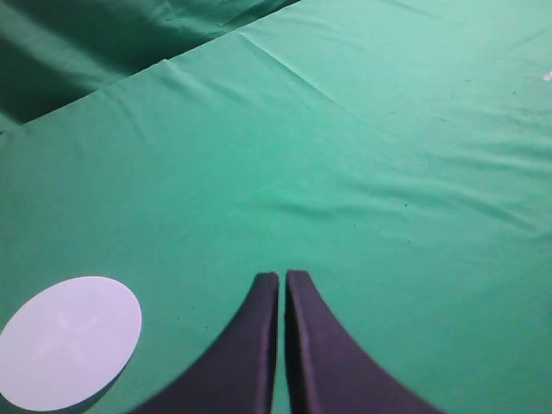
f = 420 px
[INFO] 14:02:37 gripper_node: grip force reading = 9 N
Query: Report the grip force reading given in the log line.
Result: 9 N
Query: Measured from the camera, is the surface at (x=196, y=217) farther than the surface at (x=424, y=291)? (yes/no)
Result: yes
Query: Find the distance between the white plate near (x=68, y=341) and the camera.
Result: I'd say 32.8 cm.
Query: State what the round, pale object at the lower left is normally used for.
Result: It is normally used for holding or serving food.
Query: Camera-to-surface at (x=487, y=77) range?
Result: Close to 46.4 cm.
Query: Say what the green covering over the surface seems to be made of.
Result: fabric
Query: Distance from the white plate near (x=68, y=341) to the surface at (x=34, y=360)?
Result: That's roughly 2.6 cm.
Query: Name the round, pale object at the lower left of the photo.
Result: a white plate
